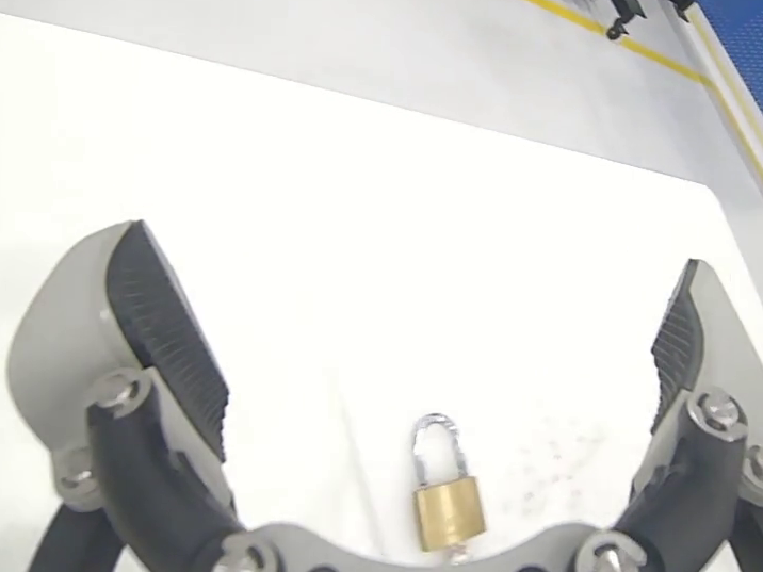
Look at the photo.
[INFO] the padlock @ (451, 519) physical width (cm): 3.3
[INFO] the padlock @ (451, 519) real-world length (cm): 8.0
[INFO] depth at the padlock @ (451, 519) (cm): 29.7
